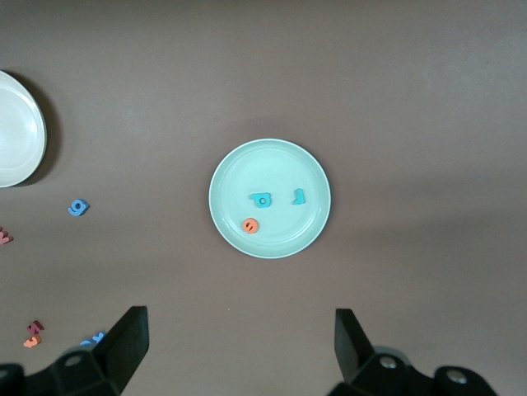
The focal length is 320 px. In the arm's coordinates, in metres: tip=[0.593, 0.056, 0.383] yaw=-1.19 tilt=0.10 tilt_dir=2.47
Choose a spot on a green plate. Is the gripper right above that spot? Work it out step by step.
Green plate: at (271, 157)
Spot straight below the gripper: (276, 197)
Error right in the picture ≈ -0.008 m
Error up in the picture ≈ 0.066 m
Picture right, in the arm's axes = (cos(yaw), sin(yaw)) = (cos(-1.19), sin(-1.19)) = (0.372, -0.928)
Picture up, in the arm's axes = (-sin(yaw), cos(yaw)) = (0.928, 0.372)
Move = error right · picture right + error up · picture up = -0.008 · (0.372, -0.928) + 0.066 · (0.928, 0.372) = (0.058, 0.032) m
New position = tip + move = (0.593, 0.056) + (0.058, 0.032) = (0.651, 0.088) m
Length of the move = √(0.058² + 0.032²) = 0.066 m
Lined up (within 0.02 m)? 0.066 ≥ 0.02, so no
